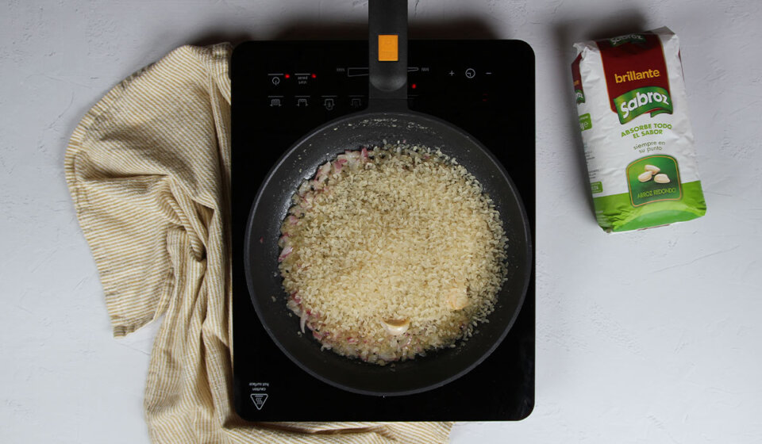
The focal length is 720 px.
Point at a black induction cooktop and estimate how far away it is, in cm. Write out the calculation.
Position in the image: (332, 94)
Edge pixels: (367, 44), (367, 418)
Span in the image = 418 − 44 = 374 px
True span ≈ 34.6 cm
Depth = focal length × true span / span in the image = 720 × 34.6 / 374 = 66.6 cm
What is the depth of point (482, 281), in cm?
66.7
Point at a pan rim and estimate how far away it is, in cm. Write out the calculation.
Position in the image: (417, 120)
Edge pixels: (251, 210), (527, 288)
Span in the image = √((527 − 251)² + (288 − 210)²) = 287 px
True span ≈ 24.9 cm
Depth = focal length × true span / span in the image = 720 × 24.9 / 287 = 62.5 cm
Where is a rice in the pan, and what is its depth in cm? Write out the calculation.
Position in the image: (391, 254)
Edge pixels: (282, 274), (504, 231)
Span in the image = √((504 − 282)² + (274 − 231)²) = 226 px
True span ≈ 20.9 cm
Depth = focal length × true span / span in the image = 720 × 20.9 / 226 = 66.6 cm
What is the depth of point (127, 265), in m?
0.720
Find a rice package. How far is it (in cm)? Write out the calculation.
Position in the image: (636, 131)
Edge pixels: (621, 36), (652, 226)
Span in the image = √((652 − 621)² + (226 − 36)²) = 193 px
True span ≈ 17.6 cm
Depth = focal length × true span / span in the image = 720 × 17.6 / 193 = 65.7 cm
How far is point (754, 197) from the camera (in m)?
0.720
